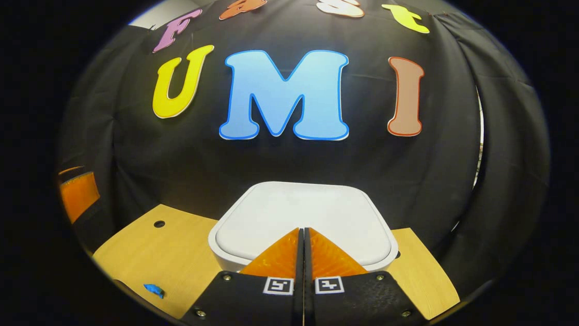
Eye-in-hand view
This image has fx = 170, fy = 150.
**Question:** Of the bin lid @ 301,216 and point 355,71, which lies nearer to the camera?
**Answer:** the bin lid @ 301,216

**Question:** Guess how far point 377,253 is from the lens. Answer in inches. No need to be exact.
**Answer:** 5 in

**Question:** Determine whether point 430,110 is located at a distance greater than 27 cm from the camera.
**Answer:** yes

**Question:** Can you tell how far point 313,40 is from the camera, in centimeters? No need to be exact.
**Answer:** 36 cm

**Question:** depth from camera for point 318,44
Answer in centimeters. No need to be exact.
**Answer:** 36 cm

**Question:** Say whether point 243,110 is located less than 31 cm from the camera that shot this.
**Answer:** no

